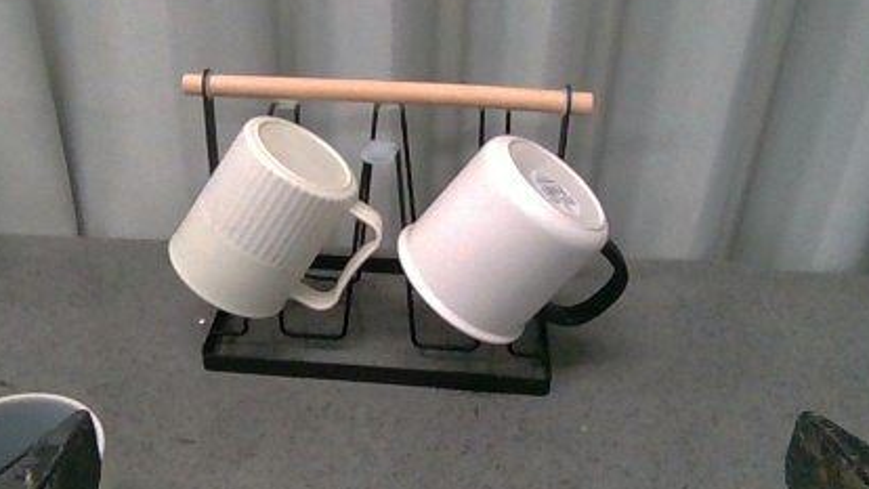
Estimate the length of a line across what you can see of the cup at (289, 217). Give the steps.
Physical size ≈ 11.7 cm
Opposite edges: (227, 312), (335, 149)
Apparent size = √((335 - 227)² + (312 - 149)²) = 196 px
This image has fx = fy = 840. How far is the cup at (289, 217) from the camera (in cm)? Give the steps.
Depth = focal length · physical size / apparent size = 840 · 11.7 / 196 = 50.1 cm
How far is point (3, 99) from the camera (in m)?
0.637
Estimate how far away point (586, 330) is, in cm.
59.3
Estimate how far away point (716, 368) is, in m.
0.555
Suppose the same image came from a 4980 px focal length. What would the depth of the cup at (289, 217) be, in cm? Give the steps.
Depth = focal length · physical size / apparent size = 4980 · 11.7 / 196 = 297.3 cm
